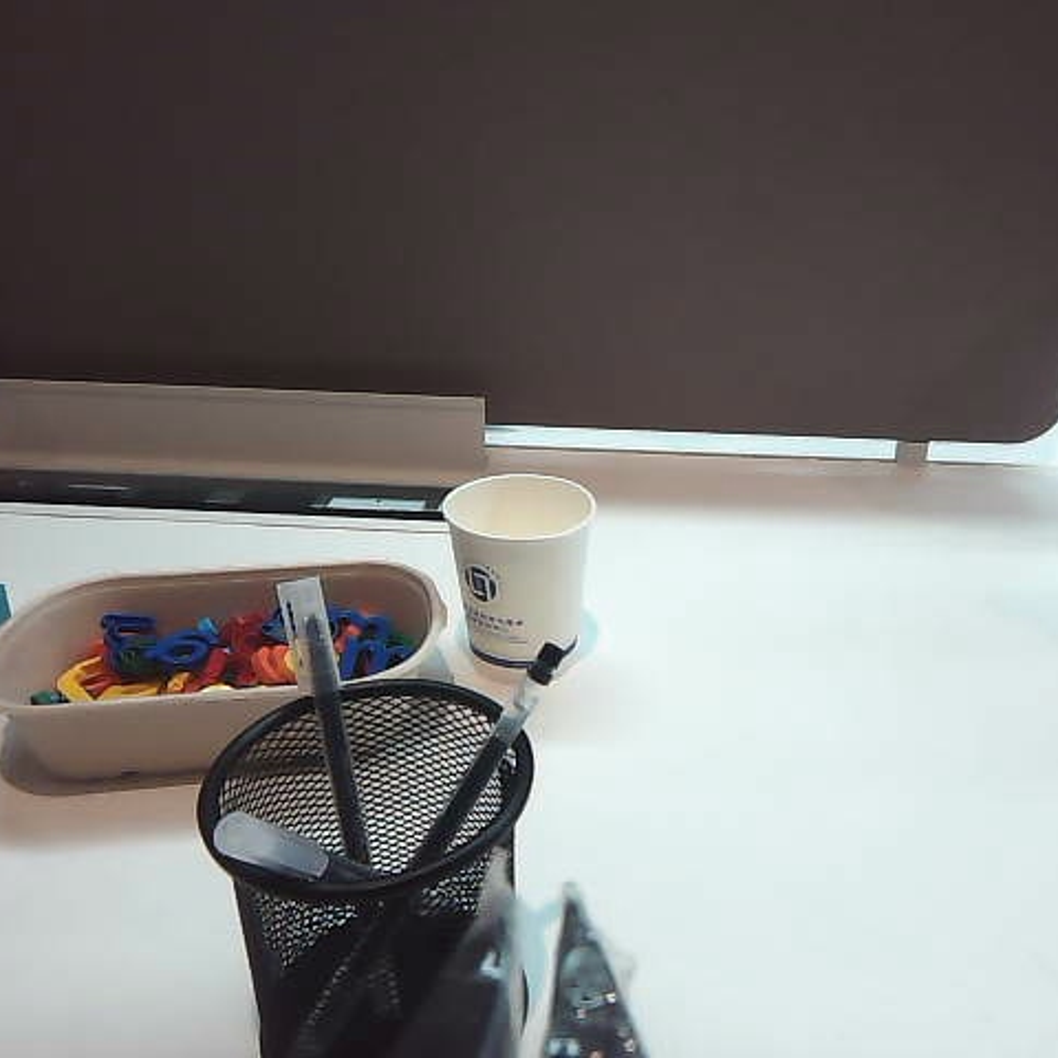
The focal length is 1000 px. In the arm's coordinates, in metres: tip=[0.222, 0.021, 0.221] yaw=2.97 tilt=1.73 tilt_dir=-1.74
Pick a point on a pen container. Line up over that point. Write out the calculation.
Pen container: pixel (369, 871)
Going straight down, the gripper lands: below the picture
Gap right in the picture ≈ -0.064 m
Gap up in the picture ≈ 0.138 m
Picture right, in the arm's axes = (cos(yaw), sin(yaw)) = (cos(2.97), sin(2.97)) = (-0.985, 0.171)
Picture up, in the arm's axes = (-sin(yaw), cos(yaw)) = (-0.171, -0.985)
Move = gap right · picture right + gap up · picture up = -0.064 · (-0.985, 0.171) + 0.138 · (-0.171, -0.985) = (0.039, -0.147) m
New position = tip + move = (0.222, 0.021) + (0.039, -0.147) = (0.261, -0.126) m
Length of the move = √(0.039² + (-0.147)²) = 0.152 m
Lined up already (within 0.02 m)? 0.152 ≥ 0.02, so no
